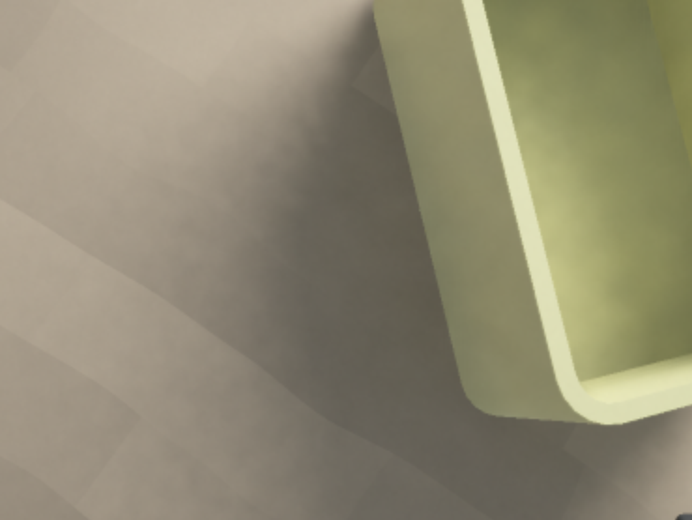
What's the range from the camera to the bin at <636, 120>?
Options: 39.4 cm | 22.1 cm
22.1 cm

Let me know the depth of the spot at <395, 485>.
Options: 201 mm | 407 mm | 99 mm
201 mm

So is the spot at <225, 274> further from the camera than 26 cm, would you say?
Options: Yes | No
No

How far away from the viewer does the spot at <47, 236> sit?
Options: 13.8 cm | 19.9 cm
19.9 cm

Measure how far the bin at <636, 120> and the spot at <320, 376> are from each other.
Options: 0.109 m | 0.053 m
0.109 m

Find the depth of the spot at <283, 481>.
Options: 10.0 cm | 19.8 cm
19.8 cm

